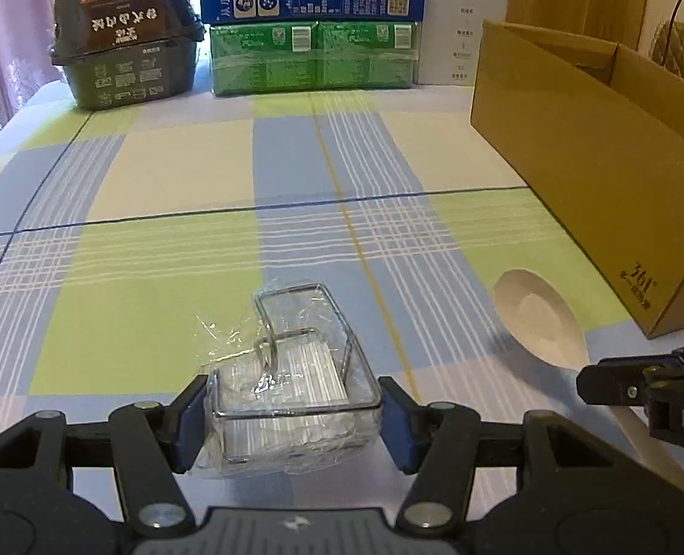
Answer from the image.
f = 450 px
closest to lens, the point at column 294, row 420 or the point at column 285, row 189 = The point at column 294, row 420.
the point at column 354, row 59 distance from viewpoint = 0.524 meters.
the point at column 151, row 121/the point at column 599, row 10 closer to camera = The point at column 151, row 121.
distance camera to the point at column 155, row 25 = 0.447 meters.
the point at column 317, row 165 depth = 0.407 meters.
the point at column 285, row 189 → the point at column 317, row 165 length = 0.050 meters.
